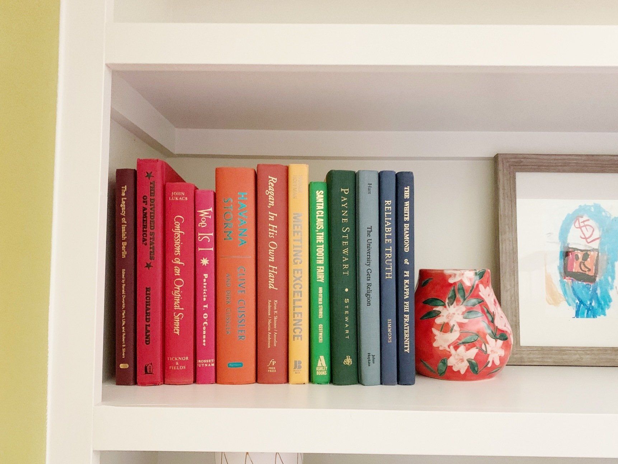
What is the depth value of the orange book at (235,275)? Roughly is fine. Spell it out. Twenty-seven inches.
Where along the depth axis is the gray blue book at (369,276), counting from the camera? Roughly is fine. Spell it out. Twenty-seven inches.
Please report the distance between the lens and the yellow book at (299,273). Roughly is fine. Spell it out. Twenty-seven inches.
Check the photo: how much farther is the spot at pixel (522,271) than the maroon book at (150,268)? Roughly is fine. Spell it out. Eight inches.
